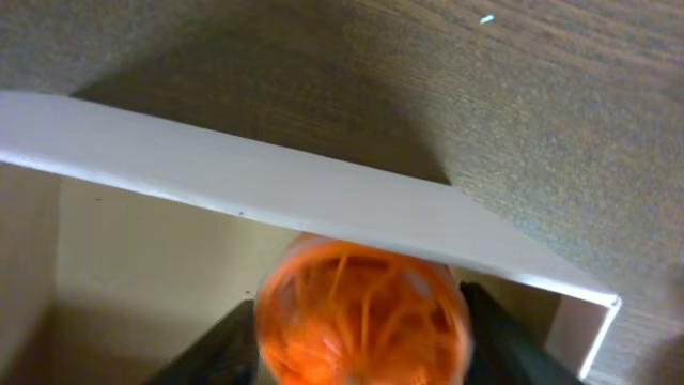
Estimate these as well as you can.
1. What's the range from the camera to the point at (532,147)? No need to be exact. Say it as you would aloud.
sixteen centimetres
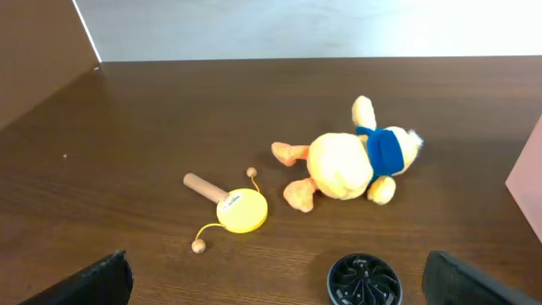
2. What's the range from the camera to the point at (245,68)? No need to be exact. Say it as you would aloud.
sixty centimetres
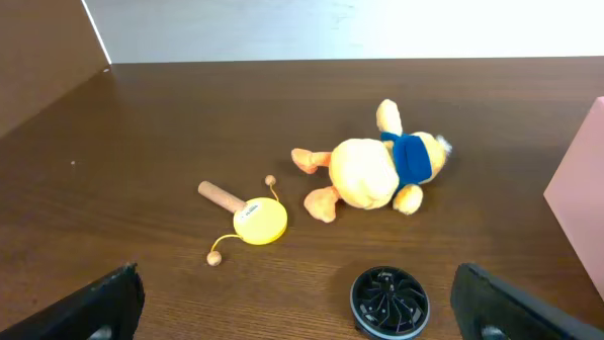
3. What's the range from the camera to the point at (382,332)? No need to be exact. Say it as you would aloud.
twenty-one centimetres
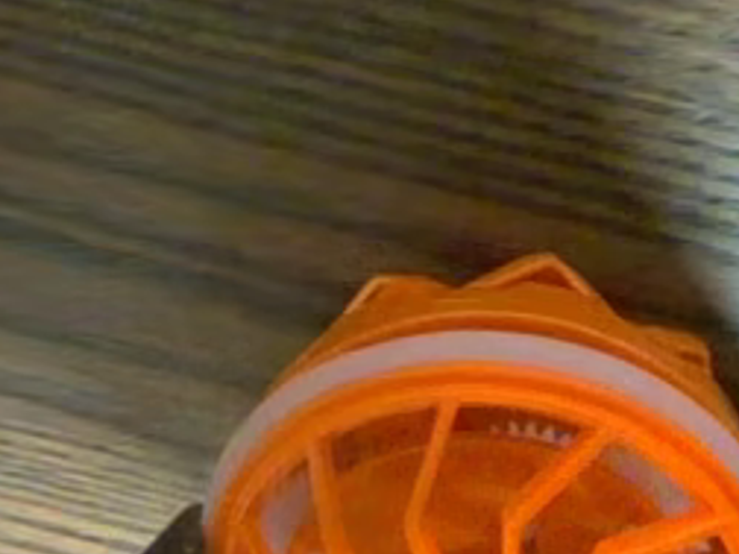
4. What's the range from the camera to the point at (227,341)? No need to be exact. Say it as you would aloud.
ten centimetres
